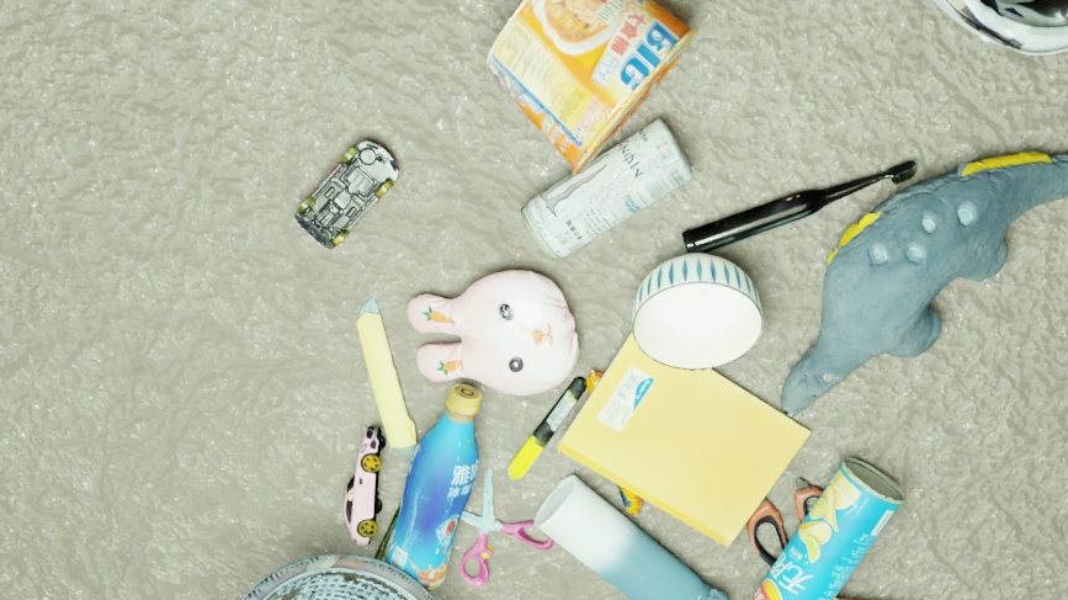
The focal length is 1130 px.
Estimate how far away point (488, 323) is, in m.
1.02
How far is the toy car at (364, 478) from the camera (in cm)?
110.6
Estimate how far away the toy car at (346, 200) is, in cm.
100.0
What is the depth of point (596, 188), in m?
0.95
